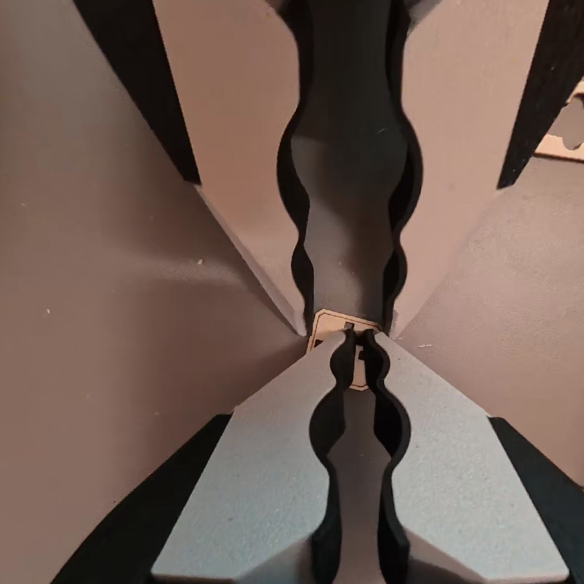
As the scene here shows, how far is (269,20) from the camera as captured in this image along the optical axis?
0.088 metres

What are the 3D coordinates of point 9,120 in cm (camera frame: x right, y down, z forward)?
(-9.0, -5.2, 17.6)

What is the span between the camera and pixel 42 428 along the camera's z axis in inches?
6.84

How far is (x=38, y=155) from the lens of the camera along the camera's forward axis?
0.571 ft

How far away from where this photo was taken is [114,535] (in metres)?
0.068

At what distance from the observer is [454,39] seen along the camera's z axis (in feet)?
0.279

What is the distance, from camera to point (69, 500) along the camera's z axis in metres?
0.172

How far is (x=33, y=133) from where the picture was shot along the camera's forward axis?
174mm

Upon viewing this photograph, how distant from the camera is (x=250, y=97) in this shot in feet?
0.317

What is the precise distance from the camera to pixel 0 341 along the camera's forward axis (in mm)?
176
